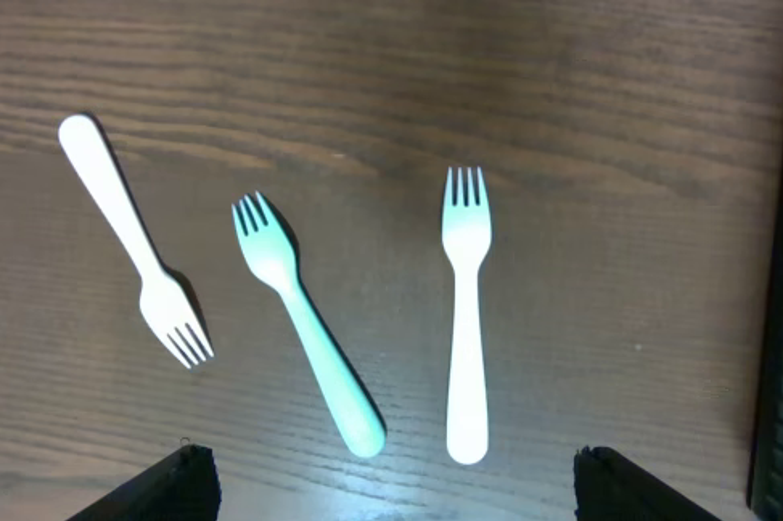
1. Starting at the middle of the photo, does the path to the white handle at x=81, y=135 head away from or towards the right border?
away from
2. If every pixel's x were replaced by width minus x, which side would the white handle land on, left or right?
right
